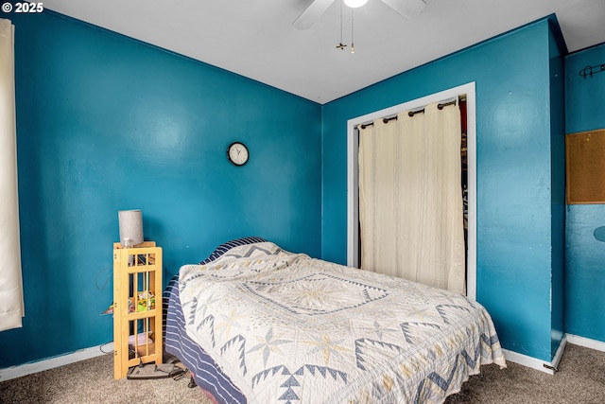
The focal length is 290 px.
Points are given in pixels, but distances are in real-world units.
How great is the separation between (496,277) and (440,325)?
1.27 metres

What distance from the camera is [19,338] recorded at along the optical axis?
1.97 m

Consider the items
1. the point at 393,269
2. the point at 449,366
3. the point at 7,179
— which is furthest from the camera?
the point at 393,269

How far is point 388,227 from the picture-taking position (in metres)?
3.17

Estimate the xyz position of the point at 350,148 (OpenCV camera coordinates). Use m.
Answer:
(0.60, -0.67, 3.58)

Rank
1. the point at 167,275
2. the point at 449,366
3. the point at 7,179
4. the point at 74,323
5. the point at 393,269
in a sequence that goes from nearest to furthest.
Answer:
the point at 449,366 → the point at 7,179 → the point at 74,323 → the point at 167,275 → the point at 393,269

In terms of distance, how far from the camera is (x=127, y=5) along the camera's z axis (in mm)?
2035

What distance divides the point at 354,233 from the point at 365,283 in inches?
57.2

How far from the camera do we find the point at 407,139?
118 inches

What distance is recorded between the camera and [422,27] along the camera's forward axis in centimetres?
227

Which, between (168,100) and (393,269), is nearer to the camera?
(168,100)

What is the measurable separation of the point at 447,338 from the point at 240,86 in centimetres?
293

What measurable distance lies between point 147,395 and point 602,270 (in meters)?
3.65

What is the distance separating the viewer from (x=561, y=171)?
8.03ft

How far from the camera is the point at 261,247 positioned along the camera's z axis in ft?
9.13

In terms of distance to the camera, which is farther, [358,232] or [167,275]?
[358,232]

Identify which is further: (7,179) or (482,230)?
(482,230)

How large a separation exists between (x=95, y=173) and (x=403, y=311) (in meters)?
2.45

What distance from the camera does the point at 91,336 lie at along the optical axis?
2.24 meters

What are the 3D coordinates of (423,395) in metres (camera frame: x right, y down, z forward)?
(0.54, 0.86, 1.27)

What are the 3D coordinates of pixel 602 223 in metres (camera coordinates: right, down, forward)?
(2.55, 0.18, 2.43)

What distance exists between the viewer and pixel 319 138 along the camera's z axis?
156 inches

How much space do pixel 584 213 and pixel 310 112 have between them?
3.01 m
